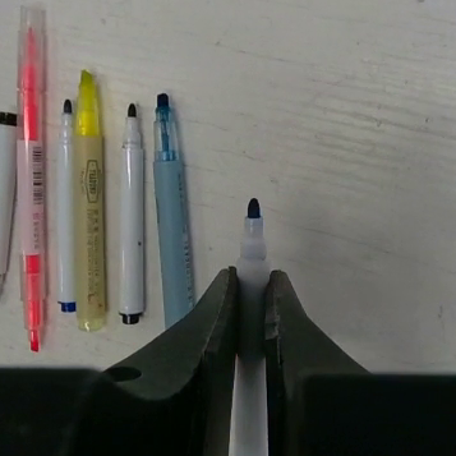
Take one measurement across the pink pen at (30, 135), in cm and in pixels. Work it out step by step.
Actual size ≈ 14.6 cm
Endpoints: (30, 6), (32, 350)
Size in pixels = sqrt((32 - 30)^2 + (350 - 6)^2) = 344 px
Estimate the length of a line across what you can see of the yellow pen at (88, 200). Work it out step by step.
Actual size ≈ 10.5 cm
Endpoints: (87, 72), (90, 330)
Size in pixels = sqrt((90 - 87)^2 + (330 - 72)^2) = 258 px
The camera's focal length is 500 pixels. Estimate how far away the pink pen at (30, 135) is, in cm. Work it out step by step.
Depth = focal length * actual size / size in pixels = 500 * 14.6 / 344 = 21.2 cm
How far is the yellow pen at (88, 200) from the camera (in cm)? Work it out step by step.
Depth = focal length * actual size / size in pixels = 500 * 10.5 / 258 = 20.3 cm
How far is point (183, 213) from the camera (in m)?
0.195
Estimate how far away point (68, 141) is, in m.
0.202
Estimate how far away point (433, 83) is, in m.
0.169
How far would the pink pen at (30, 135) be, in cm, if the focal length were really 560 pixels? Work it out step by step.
Depth = focal length * actual size / size in pixels = 560 * 14.6 / 344 = 23.8 cm
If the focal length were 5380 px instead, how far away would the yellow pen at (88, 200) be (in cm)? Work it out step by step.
Depth = focal length * actual size / size in pixels = 5380 * 10.5 / 258 = 219.0 cm
